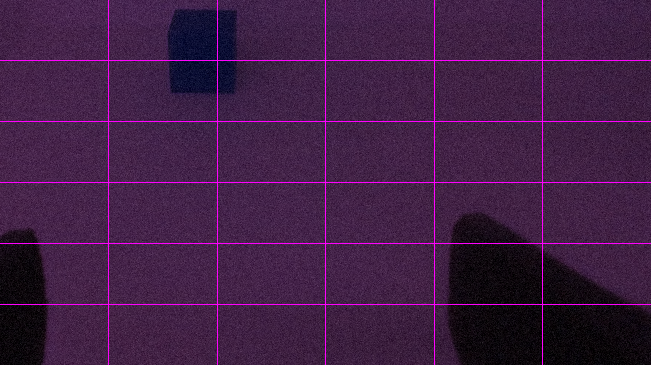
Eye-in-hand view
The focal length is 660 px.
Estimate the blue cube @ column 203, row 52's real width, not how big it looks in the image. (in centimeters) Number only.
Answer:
5.2
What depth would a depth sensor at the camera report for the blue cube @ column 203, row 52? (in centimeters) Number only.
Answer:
51.3
